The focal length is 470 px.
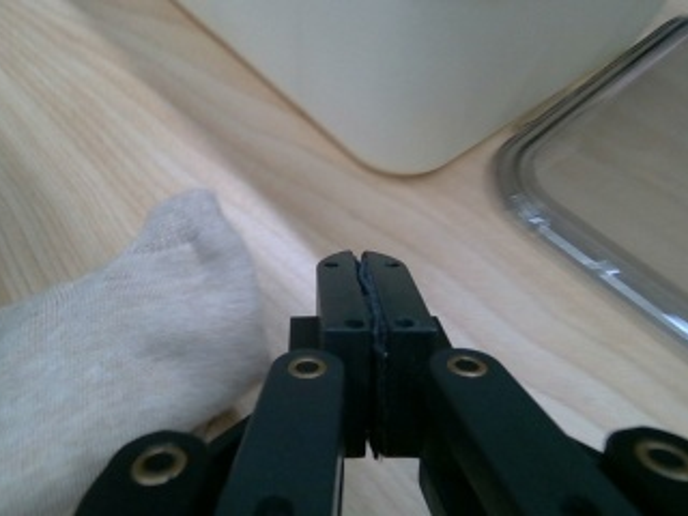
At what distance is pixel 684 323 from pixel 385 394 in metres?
0.130

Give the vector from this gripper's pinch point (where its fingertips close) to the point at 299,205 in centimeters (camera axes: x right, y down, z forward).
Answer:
(-1.8, -2.5, 5.3)

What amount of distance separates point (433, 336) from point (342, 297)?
0.018 metres

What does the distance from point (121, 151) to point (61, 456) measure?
11.8cm

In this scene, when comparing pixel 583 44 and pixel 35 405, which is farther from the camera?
pixel 583 44

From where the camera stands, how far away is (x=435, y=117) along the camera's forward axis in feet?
0.493

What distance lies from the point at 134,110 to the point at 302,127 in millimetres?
68

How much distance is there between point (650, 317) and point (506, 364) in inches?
2.13

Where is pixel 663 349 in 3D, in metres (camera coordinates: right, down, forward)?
(0.099, 0.028, 0.150)

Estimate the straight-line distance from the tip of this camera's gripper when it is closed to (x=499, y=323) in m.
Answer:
0.060

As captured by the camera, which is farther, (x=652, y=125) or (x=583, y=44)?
(x=652, y=125)

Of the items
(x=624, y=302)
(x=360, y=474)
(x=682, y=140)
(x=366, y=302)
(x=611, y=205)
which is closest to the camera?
(x=366, y=302)

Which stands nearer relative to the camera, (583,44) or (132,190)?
(132,190)

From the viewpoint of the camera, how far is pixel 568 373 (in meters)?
0.142

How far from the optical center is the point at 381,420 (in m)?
0.076

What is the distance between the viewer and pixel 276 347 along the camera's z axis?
124 mm

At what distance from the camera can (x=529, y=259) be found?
0.538ft

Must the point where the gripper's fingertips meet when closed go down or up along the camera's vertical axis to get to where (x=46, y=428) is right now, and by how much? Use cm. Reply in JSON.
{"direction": "down", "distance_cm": 2.8}

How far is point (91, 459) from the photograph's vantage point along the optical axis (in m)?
0.085

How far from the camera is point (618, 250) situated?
16.7 cm

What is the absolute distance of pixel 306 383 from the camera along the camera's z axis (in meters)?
0.064

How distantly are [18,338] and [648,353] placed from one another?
0.173 meters

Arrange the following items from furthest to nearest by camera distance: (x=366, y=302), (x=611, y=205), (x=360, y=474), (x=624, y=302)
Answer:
1. (x=611, y=205)
2. (x=624, y=302)
3. (x=360, y=474)
4. (x=366, y=302)

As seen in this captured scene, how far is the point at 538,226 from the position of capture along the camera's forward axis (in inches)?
6.67

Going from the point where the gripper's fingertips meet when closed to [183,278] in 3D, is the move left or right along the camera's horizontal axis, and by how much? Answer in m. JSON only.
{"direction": "left", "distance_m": 0.041}

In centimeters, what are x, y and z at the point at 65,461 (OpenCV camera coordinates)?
(-5.5, 4.0, 8.8)

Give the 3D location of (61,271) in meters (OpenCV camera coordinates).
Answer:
(-0.088, 0.004, 0.141)
